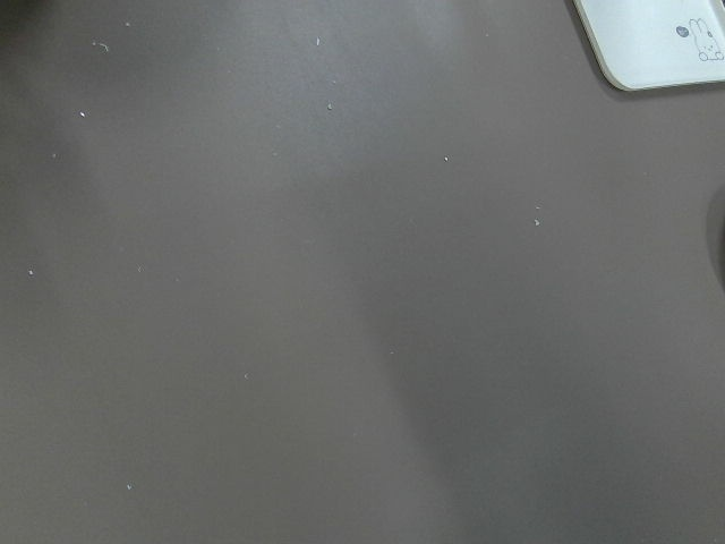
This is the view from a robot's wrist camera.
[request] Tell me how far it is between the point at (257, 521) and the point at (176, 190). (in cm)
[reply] 22.6 cm
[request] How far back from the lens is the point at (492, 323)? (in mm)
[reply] 451 mm
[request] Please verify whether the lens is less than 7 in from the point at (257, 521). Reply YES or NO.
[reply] NO
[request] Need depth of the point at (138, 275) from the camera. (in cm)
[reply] 34.1 cm
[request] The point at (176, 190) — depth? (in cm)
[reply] 36.4 cm
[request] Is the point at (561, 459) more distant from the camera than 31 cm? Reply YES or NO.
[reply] YES
